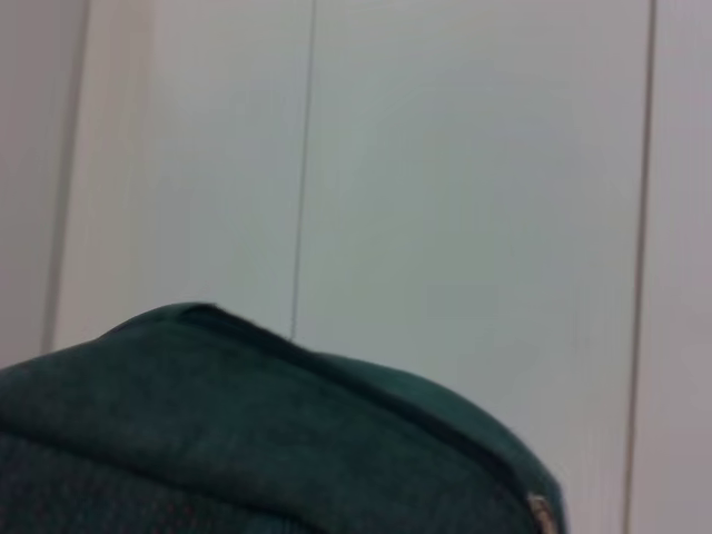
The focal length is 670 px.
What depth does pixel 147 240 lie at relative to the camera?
0.909 metres

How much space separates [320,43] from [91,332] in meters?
0.597

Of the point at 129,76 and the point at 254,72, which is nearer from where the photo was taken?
the point at 254,72

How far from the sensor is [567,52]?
18.77 inches

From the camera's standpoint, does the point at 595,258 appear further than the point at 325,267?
No

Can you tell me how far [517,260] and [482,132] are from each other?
0.349ft

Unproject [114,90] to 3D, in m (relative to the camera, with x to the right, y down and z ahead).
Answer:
(-0.376, -0.269, 1.025)

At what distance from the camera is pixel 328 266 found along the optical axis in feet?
2.080

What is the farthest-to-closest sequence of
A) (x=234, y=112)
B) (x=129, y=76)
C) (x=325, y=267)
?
(x=129, y=76) > (x=234, y=112) > (x=325, y=267)

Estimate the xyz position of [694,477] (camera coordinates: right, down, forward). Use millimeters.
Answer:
(194, 123, 399)

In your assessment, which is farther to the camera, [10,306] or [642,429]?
[10,306]

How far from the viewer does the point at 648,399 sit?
0.421 meters

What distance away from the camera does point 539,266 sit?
0.479m

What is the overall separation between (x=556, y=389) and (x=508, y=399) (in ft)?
0.123

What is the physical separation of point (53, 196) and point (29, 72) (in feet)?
0.696

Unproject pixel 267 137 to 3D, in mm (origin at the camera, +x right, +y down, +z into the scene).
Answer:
(-103, -141, 722)

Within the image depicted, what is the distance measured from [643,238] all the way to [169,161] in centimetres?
63.0

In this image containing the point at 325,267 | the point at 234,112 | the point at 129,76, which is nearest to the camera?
the point at 325,267

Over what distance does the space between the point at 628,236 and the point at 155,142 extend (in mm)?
669

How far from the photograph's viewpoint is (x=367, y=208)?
0.603m

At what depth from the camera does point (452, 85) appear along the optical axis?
547 mm

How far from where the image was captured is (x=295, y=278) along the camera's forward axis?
67.0 centimetres

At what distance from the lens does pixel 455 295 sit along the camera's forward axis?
525mm
